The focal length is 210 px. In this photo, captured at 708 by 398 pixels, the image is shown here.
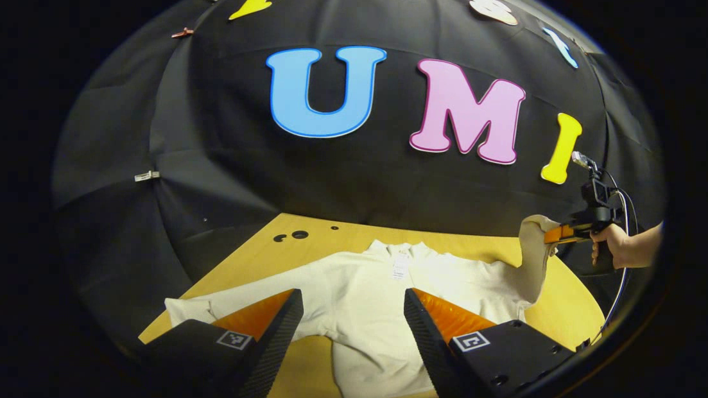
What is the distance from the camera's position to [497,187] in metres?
0.557

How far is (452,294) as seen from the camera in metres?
0.390

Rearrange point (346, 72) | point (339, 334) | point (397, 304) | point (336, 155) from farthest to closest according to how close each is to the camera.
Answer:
point (336, 155), point (346, 72), point (397, 304), point (339, 334)

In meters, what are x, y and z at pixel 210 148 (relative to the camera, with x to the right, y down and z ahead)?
(-0.527, -0.213, 0.603)

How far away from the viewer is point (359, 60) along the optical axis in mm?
434

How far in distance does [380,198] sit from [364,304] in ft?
1.271

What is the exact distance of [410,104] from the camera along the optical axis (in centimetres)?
48.3

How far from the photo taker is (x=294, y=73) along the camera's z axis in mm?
465

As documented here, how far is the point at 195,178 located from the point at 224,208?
18.0 centimetres

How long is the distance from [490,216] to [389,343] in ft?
1.955

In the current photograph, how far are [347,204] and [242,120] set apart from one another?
0.482 metres

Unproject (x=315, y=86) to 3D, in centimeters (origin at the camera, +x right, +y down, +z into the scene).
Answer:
(-10.7, -35.2, 48.4)

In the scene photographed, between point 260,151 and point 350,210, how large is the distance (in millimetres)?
378

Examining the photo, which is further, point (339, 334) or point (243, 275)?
point (243, 275)

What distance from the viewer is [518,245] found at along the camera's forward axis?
58.1cm

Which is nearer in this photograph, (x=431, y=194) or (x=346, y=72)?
(x=346, y=72)

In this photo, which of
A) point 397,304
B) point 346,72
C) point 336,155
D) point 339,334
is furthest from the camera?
point 336,155

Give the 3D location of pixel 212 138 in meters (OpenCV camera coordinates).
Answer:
(-0.514, -0.252, 0.589)

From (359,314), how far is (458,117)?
587 mm

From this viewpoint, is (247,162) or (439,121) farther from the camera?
(247,162)

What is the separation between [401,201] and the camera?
0.645 m

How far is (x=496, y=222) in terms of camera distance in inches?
24.45

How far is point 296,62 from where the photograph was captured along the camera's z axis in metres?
0.449
